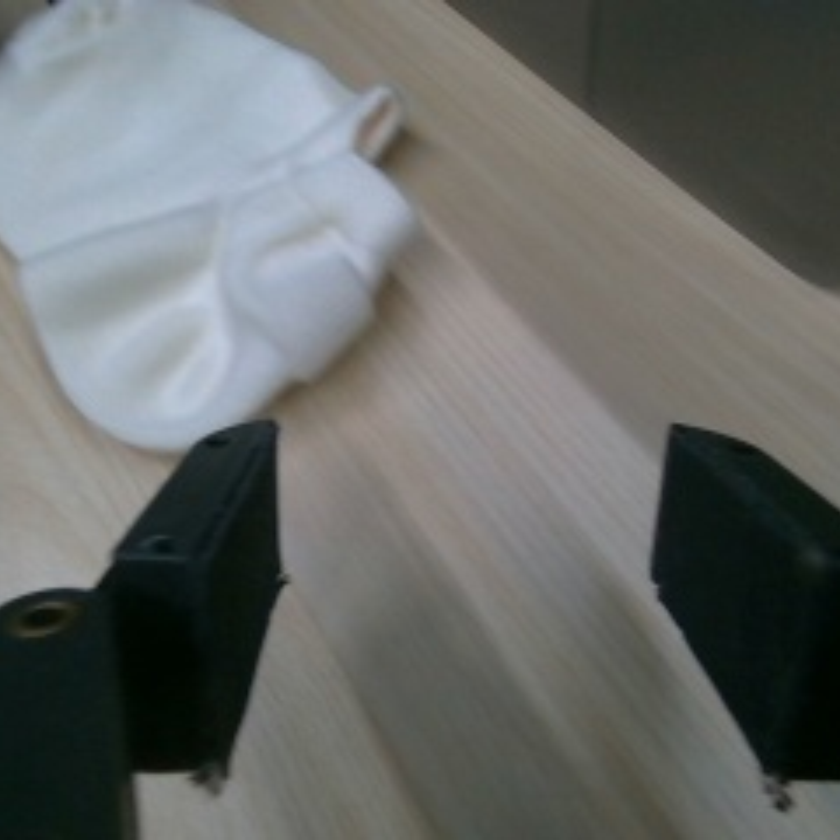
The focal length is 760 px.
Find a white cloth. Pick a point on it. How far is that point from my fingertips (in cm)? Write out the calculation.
Where the fingertips would meet: at (454, 464), depth ≈ 11.2 cm
White cloth: at (162, 145), depth ≈ 17.7 cm
Forward = object depth − fingertip depth = 17.7 − 11.2 = 6.5 cm
Right of the fingertips ≈ -6.3 cm
Down from the fingertips ≈ -7.1 cm
Total distance = √(forward² + right² + down²) = √(6.5² + (-6.3)² + (-7.1)²) = 11.5 cm
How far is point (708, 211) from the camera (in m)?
0.153
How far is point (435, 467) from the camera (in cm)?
13.3
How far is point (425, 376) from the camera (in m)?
0.143
